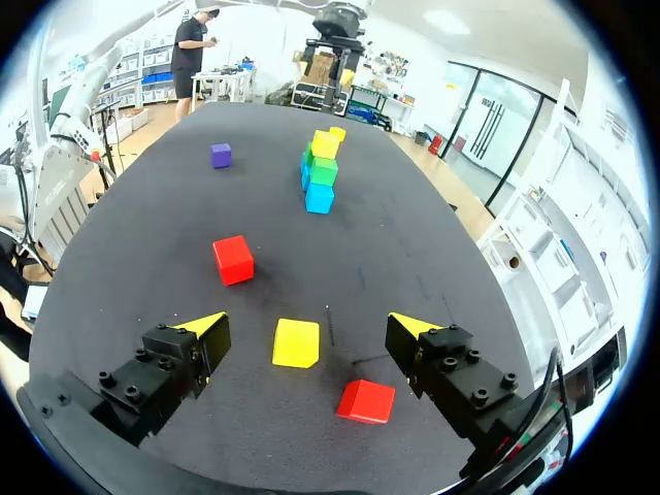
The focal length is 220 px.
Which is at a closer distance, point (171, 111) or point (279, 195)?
point (279, 195)

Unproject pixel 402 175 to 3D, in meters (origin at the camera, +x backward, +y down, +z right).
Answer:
(-0.461, -0.150, 0.198)

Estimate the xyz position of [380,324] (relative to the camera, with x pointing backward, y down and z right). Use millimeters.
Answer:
(-197, 82, 62)

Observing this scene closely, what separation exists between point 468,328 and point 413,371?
8.39 inches

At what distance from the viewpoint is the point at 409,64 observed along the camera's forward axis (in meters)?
2.689

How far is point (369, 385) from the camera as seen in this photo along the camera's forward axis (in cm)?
12.7

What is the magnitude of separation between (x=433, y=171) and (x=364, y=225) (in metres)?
3.221

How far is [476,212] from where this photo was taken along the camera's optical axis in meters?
2.365

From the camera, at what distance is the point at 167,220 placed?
0.221 m

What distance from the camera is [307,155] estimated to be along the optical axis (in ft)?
1.065

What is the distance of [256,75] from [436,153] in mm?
3656

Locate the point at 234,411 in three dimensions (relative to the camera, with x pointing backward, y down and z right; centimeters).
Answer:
(-11.5, 12.6, -6.0)

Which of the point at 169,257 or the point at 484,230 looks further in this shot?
the point at 484,230

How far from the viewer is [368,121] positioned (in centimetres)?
345.6

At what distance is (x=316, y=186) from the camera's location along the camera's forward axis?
279 millimetres

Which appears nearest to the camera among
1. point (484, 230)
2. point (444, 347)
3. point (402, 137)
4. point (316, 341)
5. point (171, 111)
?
point (444, 347)

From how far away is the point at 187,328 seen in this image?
7.3cm

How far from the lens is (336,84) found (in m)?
2.046

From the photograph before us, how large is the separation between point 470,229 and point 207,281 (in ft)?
8.382

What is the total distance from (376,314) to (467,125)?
430.9 cm

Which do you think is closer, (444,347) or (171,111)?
(444,347)

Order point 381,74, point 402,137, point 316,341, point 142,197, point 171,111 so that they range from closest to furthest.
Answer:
point 316,341, point 142,197, point 171,111, point 381,74, point 402,137

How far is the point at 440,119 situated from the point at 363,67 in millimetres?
1792
